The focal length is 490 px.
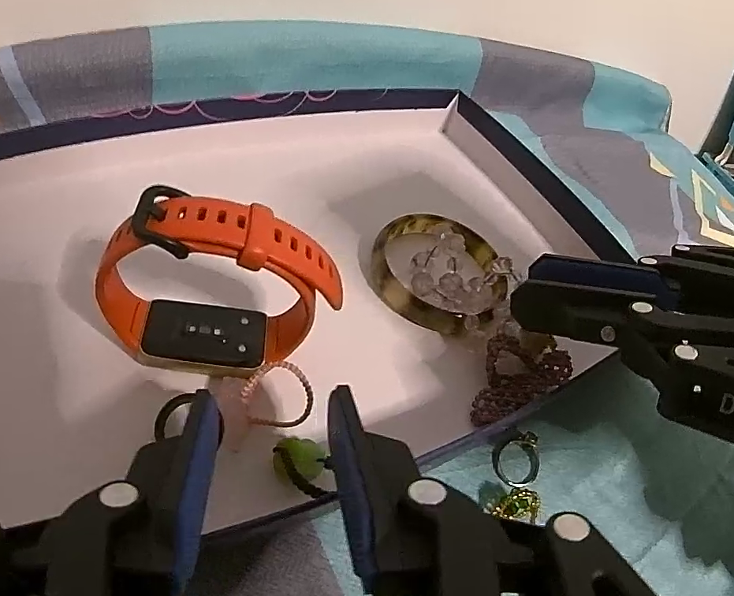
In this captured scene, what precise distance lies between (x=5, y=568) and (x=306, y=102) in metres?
0.240

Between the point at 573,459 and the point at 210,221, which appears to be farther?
the point at 573,459

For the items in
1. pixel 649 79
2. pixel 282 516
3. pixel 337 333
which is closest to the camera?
pixel 282 516

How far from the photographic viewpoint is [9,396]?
0.123 meters

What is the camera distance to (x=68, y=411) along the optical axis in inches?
5.07

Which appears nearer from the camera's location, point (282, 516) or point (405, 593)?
point (405, 593)

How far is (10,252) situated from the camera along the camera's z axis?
0.519 feet

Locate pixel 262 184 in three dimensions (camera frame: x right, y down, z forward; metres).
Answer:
(-0.049, -0.054, 0.222)

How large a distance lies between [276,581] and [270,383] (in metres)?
0.066

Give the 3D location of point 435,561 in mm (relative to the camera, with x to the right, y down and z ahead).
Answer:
(12, 41, 68)

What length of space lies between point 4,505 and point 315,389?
10.9 centimetres

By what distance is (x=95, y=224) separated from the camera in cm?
18.1

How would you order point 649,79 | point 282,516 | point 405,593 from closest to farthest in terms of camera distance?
1. point 405,593
2. point 282,516
3. point 649,79

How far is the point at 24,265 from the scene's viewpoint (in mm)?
157

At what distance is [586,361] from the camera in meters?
0.203

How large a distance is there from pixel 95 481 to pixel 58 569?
0.075m

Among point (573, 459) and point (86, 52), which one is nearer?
point (573, 459)

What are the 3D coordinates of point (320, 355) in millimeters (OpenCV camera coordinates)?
(-16, 20, 172)

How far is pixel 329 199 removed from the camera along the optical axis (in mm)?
228

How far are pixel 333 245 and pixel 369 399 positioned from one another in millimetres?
73

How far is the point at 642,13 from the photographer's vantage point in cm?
42.1

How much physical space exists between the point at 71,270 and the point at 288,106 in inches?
5.43

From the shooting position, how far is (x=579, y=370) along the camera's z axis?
0.197 metres
